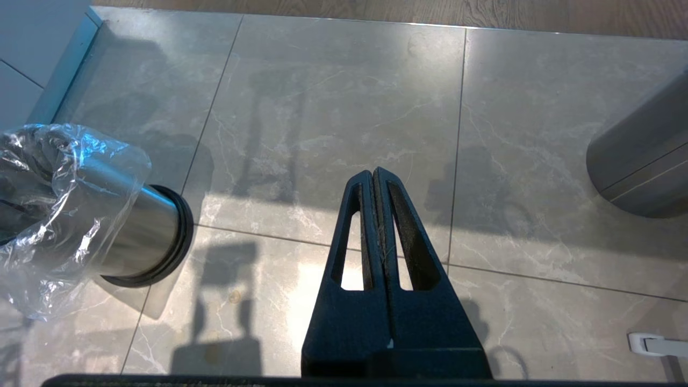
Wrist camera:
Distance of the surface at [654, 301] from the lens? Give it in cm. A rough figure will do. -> 62 cm
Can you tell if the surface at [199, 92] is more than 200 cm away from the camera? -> Nope
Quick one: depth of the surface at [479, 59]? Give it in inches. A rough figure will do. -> 32 in
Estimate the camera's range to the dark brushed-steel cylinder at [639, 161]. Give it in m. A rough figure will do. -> 0.60 m
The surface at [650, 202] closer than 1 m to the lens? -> Yep
